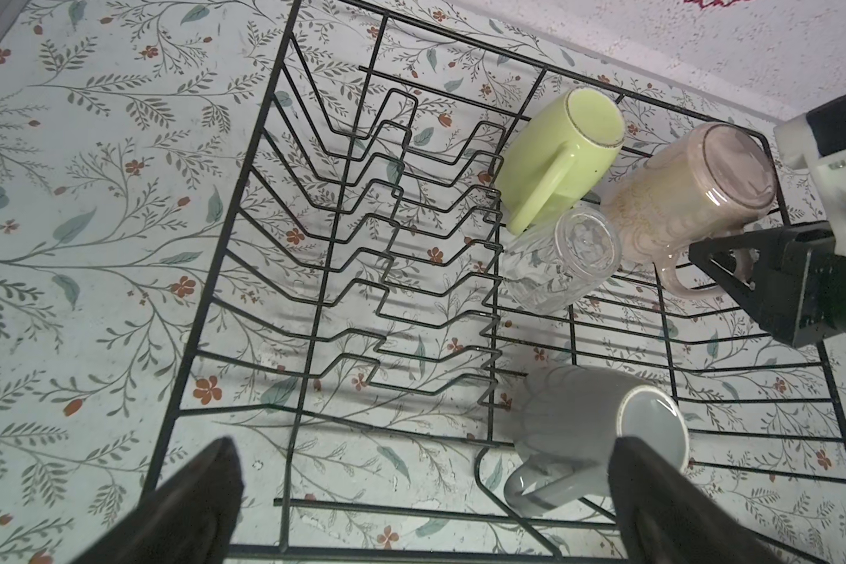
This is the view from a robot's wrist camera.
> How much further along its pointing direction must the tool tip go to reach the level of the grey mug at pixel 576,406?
12.2 cm
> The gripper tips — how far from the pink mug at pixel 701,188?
30.3 cm
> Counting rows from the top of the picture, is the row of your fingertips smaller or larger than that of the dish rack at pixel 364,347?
larger
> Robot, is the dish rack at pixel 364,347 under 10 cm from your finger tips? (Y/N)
N
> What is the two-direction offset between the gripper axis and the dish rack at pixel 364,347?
left 5.9 cm, then down 13.3 cm
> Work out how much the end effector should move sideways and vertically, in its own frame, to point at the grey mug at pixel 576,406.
right 9.2 cm, then down 12.4 cm
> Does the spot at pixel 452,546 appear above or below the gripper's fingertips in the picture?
below
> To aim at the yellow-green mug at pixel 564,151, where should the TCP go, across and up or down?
right 9.8 cm, then up 0.5 cm
